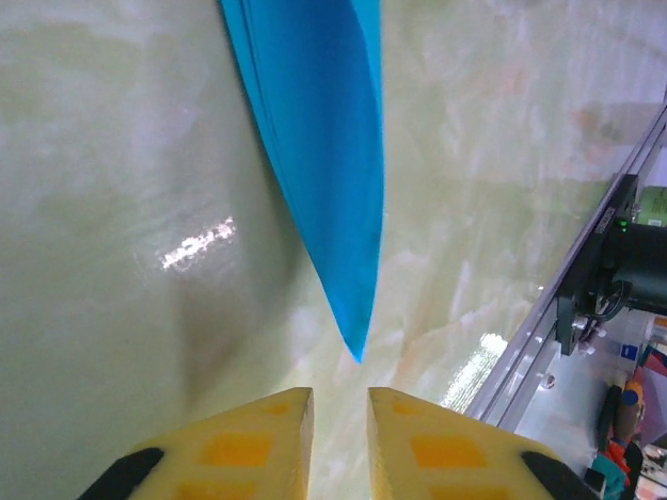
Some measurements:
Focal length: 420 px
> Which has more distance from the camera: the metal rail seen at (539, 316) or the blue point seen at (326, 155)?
the metal rail
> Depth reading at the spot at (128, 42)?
6 cm
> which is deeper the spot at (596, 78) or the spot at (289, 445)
the spot at (596, 78)
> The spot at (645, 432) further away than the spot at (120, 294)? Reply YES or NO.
YES
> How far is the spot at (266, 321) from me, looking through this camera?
9 cm
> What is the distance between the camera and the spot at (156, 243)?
7 cm
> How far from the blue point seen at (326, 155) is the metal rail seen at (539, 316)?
24 cm
